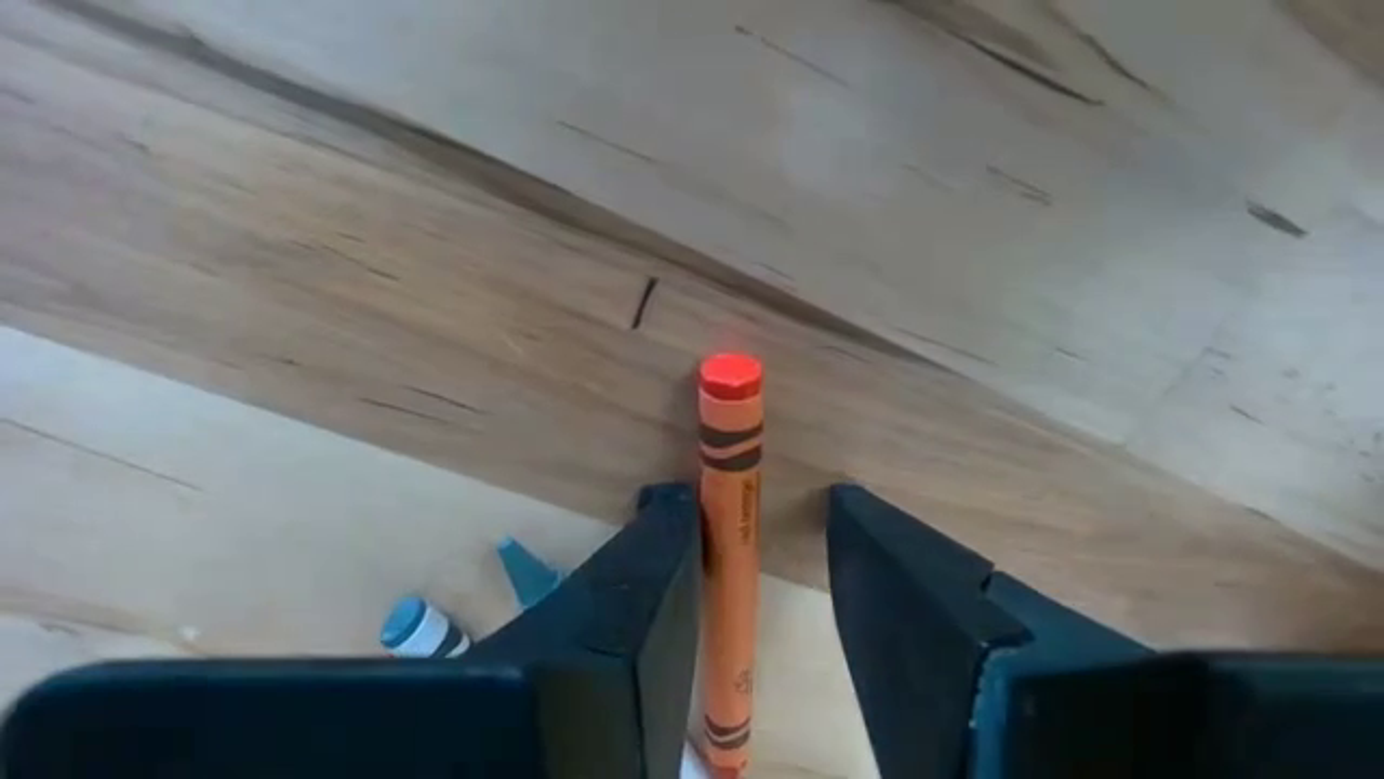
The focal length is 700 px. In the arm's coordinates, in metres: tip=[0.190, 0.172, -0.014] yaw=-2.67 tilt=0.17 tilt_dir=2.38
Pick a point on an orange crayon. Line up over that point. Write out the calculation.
Orange crayon: pixel (732, 371)
Where the gripper would land: (773, 507)
Gap right in the image ≈ -0.008 m
Gap up in the image ≈ 0.026 m
Image right, in the arm's axes = (cos(yaw), sin(yaw)) = (cos(-2.67), sin(-2.67)) = (-0.891, -0.454)
Image up, in the arm's axes = (-sin(yaw), cos(yaw)) = (0.454, -0.891)
Move = gap right × image right + gap up × image up = -0.008 × (-0.891, -0.454) + 0.026 × (0.454, -0.891) = (0.019, -0.020) m
Goal = tip + move = (0.190, 0.172) + (0.019, -0.020) = (0.209, 0.152) m
Length of the move = √(0.019² + (-0.020)²) = 0.028 m
Lined up before moving (within 0.02 m)? 0.028 ≥ 0.02, so no
